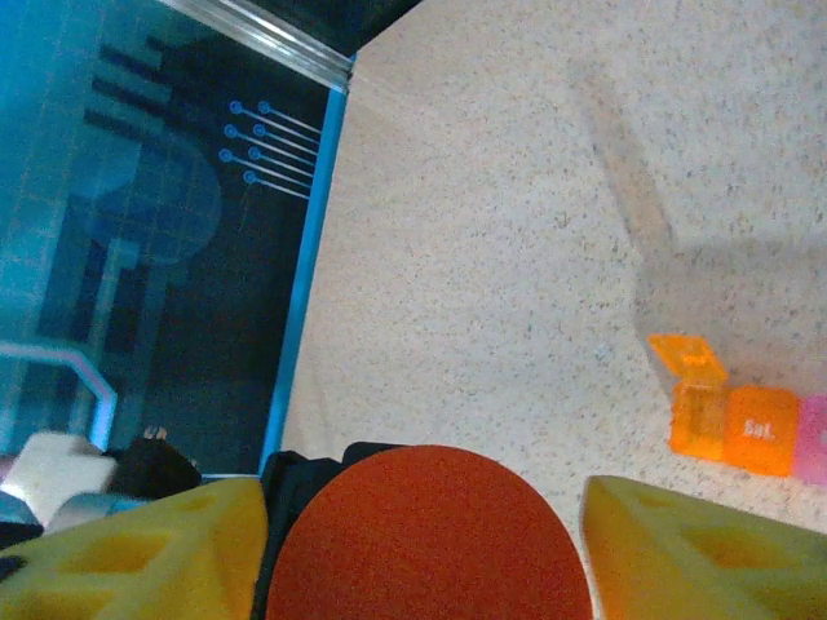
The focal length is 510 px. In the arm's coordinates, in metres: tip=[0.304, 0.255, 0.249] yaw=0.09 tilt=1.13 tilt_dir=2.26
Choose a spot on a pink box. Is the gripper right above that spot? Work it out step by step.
Pink box: at (803, 468)
Spot straight below the gripper: (422, 503)
Offset right in the image ~ 0.003 m
Offset up in the image ~ 0.016 m
Image right, in the arm's axes = (cos(yaw), sin(yaw)) = (cos(0.09), sin(0.09)) = (0.996, 0.090)
Image up, in the arm's axes = (-sin(yaw), cos(yaw)) = (-0.090, 0.996)
Move = offset right * image right + offset up * image up = 0.003 * (0.996, 0.090) + 0.016 * (-0.090, 0.996) = (0.002, 0.016) m
Target = tip + move = (0.304, 0.255) + (0.002, 0.016) = (0.306, 0.271) m
Distance to move = sqrt(0.002**2 + 0.016**2) = 0.016 m
Lined up (within 0.02 m)? 0.016 < 0.02, so yes
